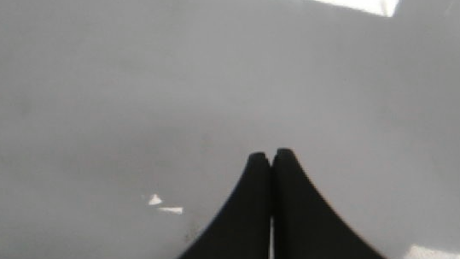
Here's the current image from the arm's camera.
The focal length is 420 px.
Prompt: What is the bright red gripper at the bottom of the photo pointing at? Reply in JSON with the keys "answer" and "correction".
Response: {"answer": null, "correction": "The gripper at the bottom is black, not bright red, and it isn't clearly pointing at any object."}

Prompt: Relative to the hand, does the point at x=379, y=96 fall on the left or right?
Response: Right.

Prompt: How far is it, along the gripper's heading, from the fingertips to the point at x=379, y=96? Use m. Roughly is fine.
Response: 0.08 m.

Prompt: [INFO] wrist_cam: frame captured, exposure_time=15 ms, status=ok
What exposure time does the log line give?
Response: 15 ms

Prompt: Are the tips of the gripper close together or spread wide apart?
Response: Close together

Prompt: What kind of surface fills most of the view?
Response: A plain grey surface

